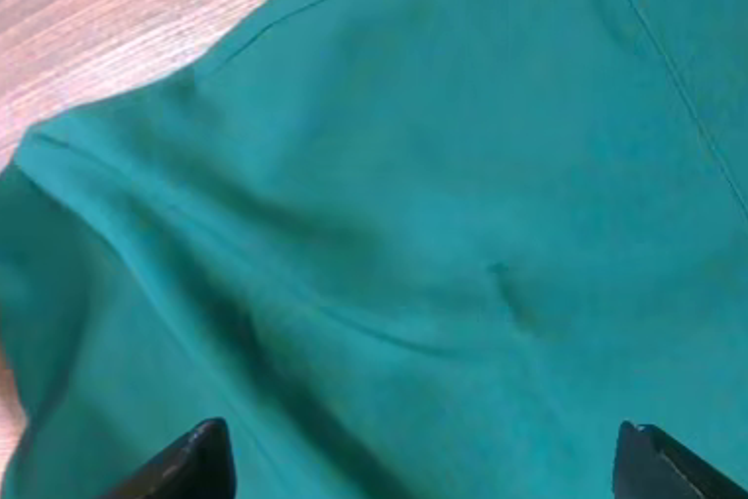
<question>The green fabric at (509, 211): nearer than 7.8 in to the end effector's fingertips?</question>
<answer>Yes</answer>
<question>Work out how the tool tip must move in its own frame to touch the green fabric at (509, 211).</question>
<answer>1.0 in to the right / 0.9 in down / 5.4 in forward</answer>
